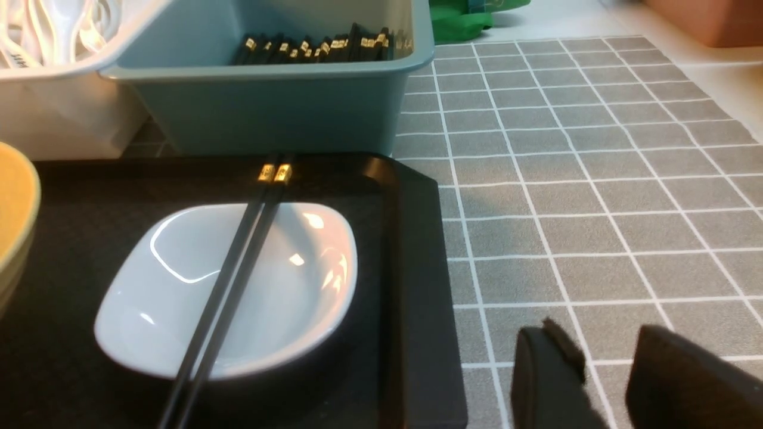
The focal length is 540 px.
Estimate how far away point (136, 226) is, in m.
0.373
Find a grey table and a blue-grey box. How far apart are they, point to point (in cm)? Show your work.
Grey table: at (596, 179), depth ≈ 41.3 cm
Blue-grey box: at (268, 113), depth ≈ 38.6 cm
Offset across the image ≈ 24.8 cm
Depth offset = 41.3 − 38.6 = 2.7 cm
Straight-line distance = √(offset across the image² + depth offset²) = √(24.8² + 2.7²) = 24.9 cm
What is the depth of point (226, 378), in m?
0.244
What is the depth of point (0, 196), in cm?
27.0
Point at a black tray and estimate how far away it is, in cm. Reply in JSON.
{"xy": [417, 269], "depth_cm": 29.1}
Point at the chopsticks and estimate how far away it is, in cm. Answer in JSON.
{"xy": [238, 269], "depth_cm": 29.8}
